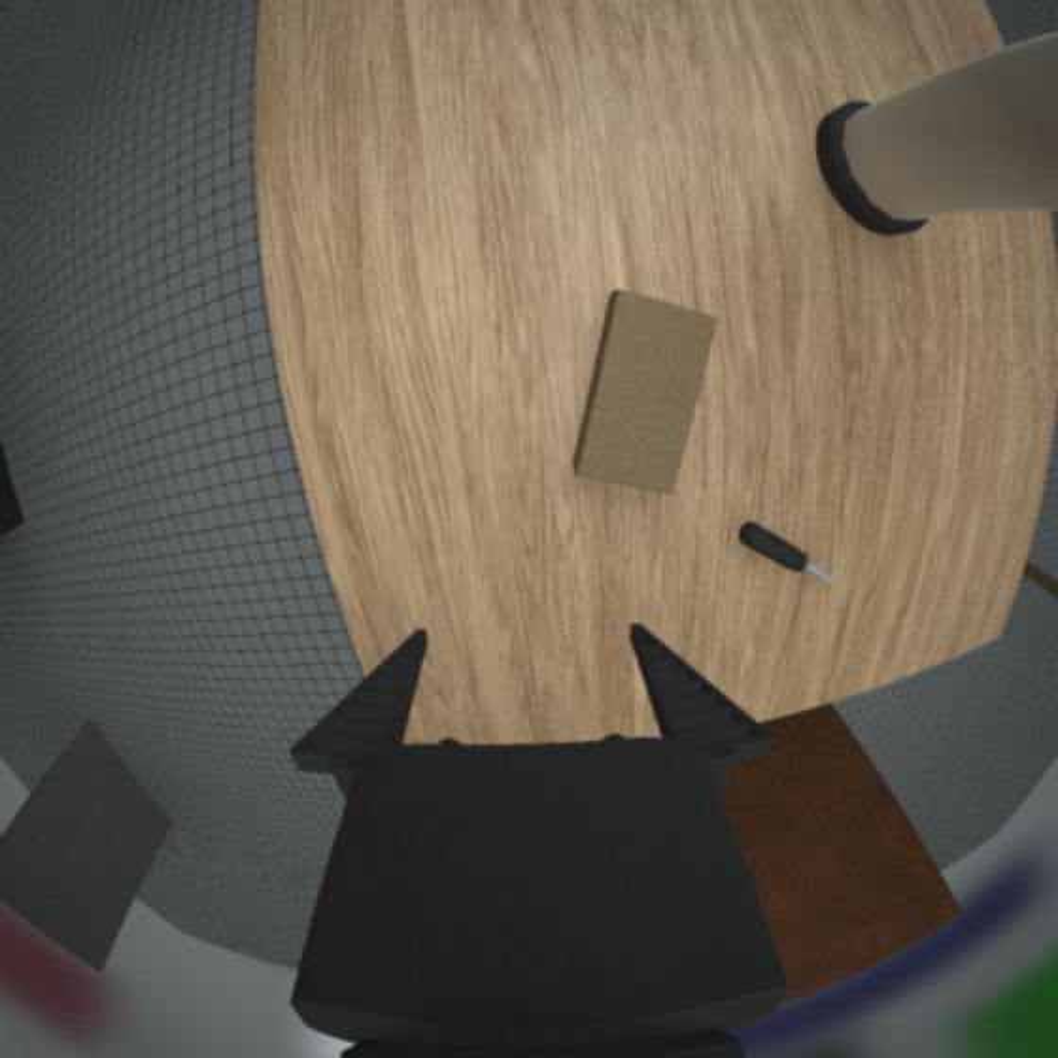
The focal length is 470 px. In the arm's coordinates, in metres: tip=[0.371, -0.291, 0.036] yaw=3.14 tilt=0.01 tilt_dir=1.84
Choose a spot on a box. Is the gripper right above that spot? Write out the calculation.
Box: at (643, 392)
Going straight down, the gripper lands at: (524, 513)
Gap right in the picture ≈ 0.059 m
Gap up in the picture ≈ 0.069 m
Picture right, in the arm's axes = (cos(yaw), sin(yaw)) = (cos(3.14), sin(3.14)) = (-1.000, 0.002)
Picture up, in the arm's axes = (-sin(yaw), cos(yaw)) = (-0.002, -1.000)
Move = gap right · picture right + gap up · picture up = 0.059 · (-1.000, 0.002) + 0.069 · (-0.002, -1.000) = (-0.059, -0.069) m
Goal = tip + move = (0.371, -0.291) + (-0.059, -0.069) = (0.312, -0.360) m
Distance to move = √((-0.059)² + (-0.069)²) = 0.091 m
Lined up (within 0.02 m)? 0.091 ≥ 0.02, so no
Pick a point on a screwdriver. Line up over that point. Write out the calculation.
Screwdriver: at (779, 550)
Going straight down, the gripper lands at: (524, 513)
Gap right in the picture ≈ 0.154 m
Gap up in the picture ≈ -0.023 m
Picture right, in the arm's axes = (cos(yaw), sin(yaw)) = (cos(3.14), sin(3.14)) = (-1.000, 0.002)
Picture up, in the arm's axes = (-sin(yaw), cos(yaw)) = (-0.002, -1.000)
Move = gap right · picture right + gap up · picture up = 0.154 · (-1.000, 0.002) + (-0.023) · (-0.002, -1.000) = (-0.154, 0.023) m
Goal = tip + move = (0.371, -0.291) + (-0.154, 0.023) = (0.217, -0.268) m
Distance to move = √((-0.154)² + 0.023²) = 0.156 m
Already lined up (within 0.02 m)? 0.156 ≥ 0.02, so no
